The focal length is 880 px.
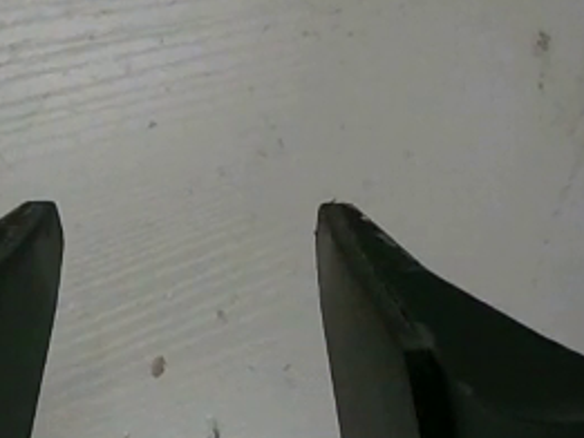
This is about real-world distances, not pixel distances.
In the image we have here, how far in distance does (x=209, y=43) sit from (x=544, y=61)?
14.7cm

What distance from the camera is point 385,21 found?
1.004 feet

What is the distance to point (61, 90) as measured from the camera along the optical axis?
0.242m

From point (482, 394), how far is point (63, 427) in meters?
0.187

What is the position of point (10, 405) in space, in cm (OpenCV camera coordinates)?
(-3.8, 2.5, 11.9)

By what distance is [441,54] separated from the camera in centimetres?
31.9

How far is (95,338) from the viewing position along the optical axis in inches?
9.52

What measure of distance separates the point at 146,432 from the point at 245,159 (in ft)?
0.280

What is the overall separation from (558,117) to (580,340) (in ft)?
0.279

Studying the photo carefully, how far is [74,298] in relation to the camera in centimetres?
24.0

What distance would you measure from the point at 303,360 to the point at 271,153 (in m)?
0.065

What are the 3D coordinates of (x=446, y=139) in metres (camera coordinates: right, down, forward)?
(0.054, -0.029, 0.316)

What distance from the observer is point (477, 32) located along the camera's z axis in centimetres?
32.9

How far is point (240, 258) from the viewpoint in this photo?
0.268 meters

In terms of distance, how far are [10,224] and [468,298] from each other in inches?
2.64

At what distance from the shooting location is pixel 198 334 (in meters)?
0.259

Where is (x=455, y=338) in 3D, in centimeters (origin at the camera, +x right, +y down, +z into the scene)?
(1.6, 1.1, 8.9)

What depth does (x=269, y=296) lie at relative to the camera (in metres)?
0.272
